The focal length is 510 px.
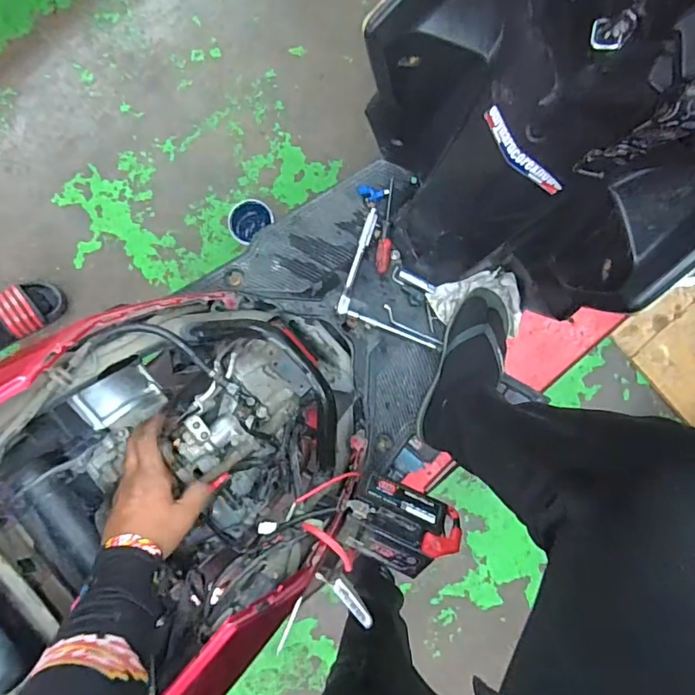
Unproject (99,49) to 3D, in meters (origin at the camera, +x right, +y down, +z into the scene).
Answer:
(-0.640, -0.769, 1.276)

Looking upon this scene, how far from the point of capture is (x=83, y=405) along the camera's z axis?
0.669 metres

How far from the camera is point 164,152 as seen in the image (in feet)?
4.156

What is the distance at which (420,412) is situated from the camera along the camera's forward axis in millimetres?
810

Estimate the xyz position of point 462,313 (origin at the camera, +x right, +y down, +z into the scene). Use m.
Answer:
(0.185, -0.054, 0.819)

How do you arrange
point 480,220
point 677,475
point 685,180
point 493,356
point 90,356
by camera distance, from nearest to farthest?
1. point 677,475
2. point 685,180
3. point 90,356
4. point 480,220
5. point 493,356

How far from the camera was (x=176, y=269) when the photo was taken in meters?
1.254

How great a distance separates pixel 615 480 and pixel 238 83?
49.94 inches

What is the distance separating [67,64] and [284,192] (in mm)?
658

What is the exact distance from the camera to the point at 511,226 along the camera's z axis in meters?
0.672

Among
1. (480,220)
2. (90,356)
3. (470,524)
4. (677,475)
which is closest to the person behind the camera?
(677,475)

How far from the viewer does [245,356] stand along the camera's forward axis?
2.222 feet

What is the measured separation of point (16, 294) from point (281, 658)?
1.076m

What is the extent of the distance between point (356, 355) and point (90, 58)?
1112 mm

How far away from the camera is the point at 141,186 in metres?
1.267

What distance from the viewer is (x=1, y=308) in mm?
1180

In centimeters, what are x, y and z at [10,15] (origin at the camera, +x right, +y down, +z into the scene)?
(-85.1, -84.0, 124.0)

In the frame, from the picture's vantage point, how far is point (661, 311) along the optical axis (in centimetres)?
125.3

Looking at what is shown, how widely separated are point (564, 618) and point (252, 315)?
1.988ft

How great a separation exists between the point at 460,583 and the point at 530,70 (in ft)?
3.656

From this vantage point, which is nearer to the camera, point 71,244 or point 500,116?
point 500,116

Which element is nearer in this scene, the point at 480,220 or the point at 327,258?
the point at 480,220

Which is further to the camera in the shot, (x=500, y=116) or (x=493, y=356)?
(x=493, y=356)
